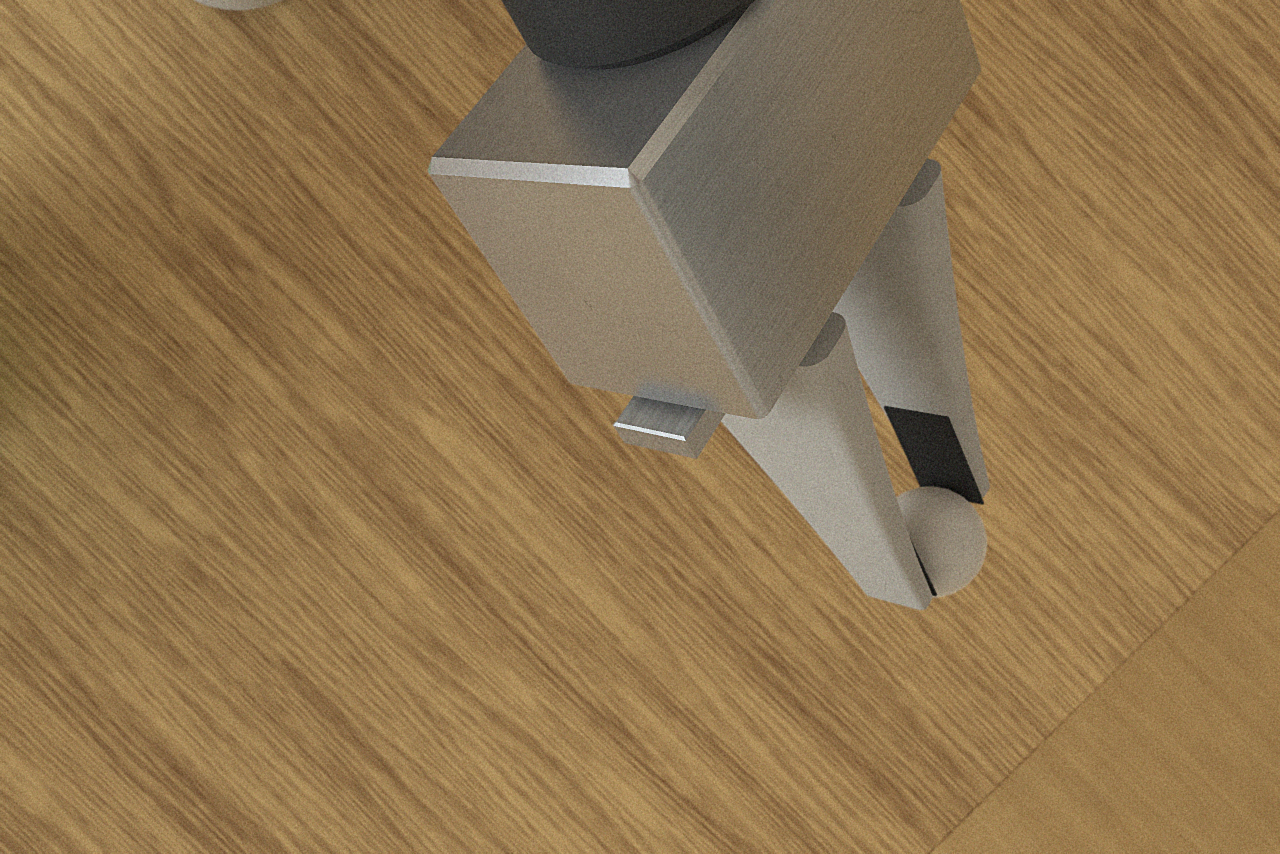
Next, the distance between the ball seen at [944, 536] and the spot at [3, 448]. ~50.4 centimeters
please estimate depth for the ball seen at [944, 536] ~32.5 centimeters
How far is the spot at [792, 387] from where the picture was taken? ~26.0 centimeters
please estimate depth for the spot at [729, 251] ~22.0 centimeters
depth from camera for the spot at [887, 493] ~29.2 centimeters
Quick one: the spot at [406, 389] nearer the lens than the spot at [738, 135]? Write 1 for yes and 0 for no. 0
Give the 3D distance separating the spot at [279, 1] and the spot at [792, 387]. ~48.3 centimeters
